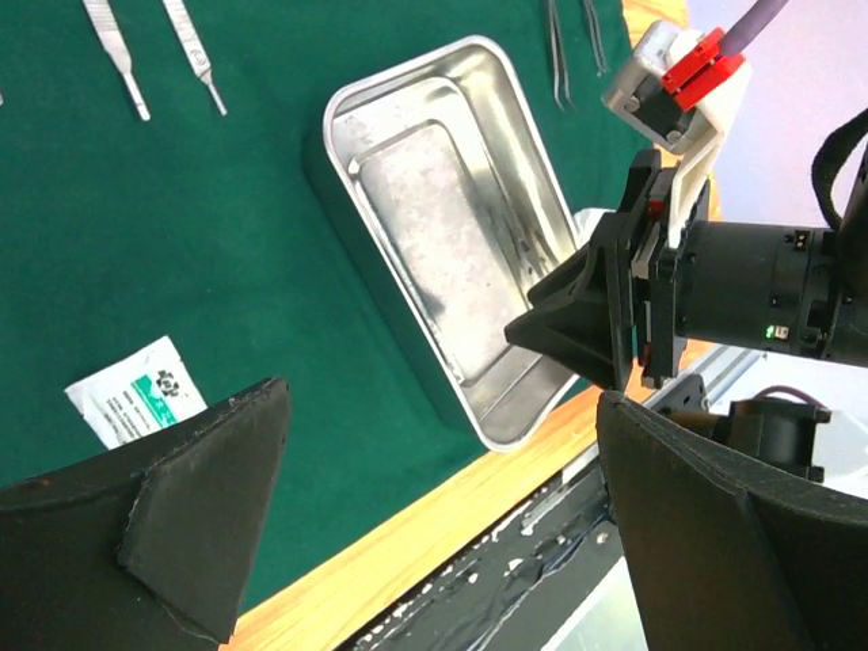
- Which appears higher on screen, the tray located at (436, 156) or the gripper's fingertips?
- The tray located at (436, 156).
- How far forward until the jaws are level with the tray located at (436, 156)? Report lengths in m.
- 0.244 m.
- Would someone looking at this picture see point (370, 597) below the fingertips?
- Yes.
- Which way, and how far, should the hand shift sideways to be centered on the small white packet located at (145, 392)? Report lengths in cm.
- 13.8 cm to the left.
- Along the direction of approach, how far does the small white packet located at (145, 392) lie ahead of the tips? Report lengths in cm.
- 5.0 cm.
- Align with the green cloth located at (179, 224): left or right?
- Left.
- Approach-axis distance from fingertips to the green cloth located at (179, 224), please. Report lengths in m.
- 0.121 m.
